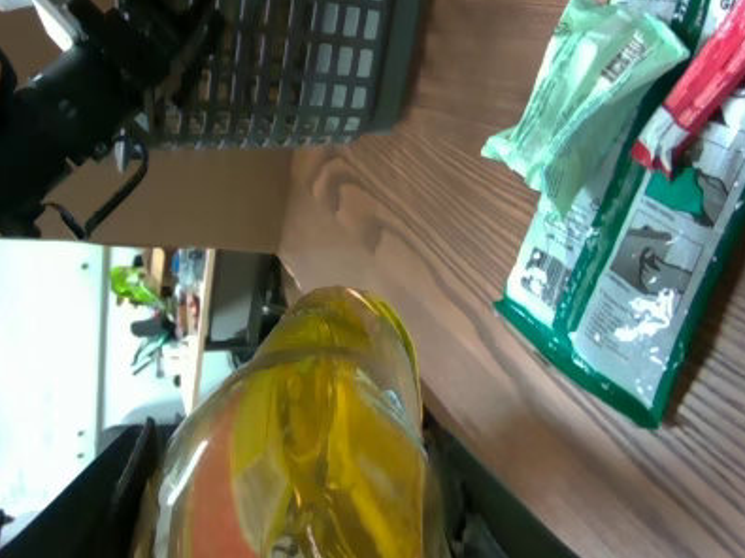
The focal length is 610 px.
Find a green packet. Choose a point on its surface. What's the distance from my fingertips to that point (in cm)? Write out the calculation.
Where the fingertips would meet: at (292, 456), depth: about 9.5 cm
Green packet: at (615, 48), depth: about 32.6 cm
Ahead = object depth - fingertip depth = 32.6 - 9.5 = 23.1 cm
Right of the fingertips: about 17.3 cm
Down from the fingertips: about -13.4 cm
Total distance = sqrt(ahead^2 + right^2 + down^2) = sqrt(23.1^2 + 17.3^2 + (-13.4)^2) = 31.8 cm
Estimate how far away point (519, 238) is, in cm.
45.4
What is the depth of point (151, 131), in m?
0.538
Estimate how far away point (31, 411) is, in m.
2.908
